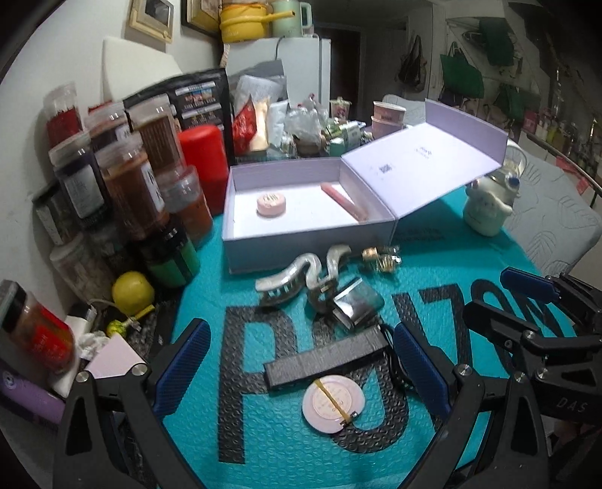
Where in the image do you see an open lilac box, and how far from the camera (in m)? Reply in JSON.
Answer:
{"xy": [301, 240], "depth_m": 0.276}

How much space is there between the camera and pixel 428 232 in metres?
0.357

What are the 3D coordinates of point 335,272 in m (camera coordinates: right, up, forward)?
(0.039, -0.020, 0.252)

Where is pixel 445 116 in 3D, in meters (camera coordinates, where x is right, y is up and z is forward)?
(0.289, 0.274, 0.329)

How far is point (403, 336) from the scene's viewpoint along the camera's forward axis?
0.325 ft

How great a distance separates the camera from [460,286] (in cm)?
27.0

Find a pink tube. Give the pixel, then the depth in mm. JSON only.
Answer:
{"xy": [344, 201], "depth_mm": 396}

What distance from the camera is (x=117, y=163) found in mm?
170

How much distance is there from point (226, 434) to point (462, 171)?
0.446 meters

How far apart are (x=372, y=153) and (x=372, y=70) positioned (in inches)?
133.16

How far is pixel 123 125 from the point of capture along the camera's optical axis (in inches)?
7.47

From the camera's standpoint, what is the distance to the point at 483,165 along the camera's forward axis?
262mm

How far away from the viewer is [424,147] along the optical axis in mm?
344

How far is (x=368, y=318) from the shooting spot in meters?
0.220

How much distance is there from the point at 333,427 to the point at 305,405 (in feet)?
0.105

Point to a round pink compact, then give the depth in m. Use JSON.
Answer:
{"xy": [333, 401], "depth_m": 0.169}

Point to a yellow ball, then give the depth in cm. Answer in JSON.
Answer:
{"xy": [132, 293], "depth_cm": 22.0}

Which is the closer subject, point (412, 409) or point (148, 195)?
point (412, 409)

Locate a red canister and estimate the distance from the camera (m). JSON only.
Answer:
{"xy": [204, 166], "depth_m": 0.329}

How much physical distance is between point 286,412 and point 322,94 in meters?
1.225

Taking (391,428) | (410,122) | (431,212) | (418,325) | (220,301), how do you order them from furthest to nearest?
(410,122) > (431,212) > (220,301) > (418,325) > (391,428)

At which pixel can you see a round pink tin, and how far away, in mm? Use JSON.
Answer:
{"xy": [271, 204], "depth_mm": 370}

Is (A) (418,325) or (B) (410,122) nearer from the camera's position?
(A) (418,325)
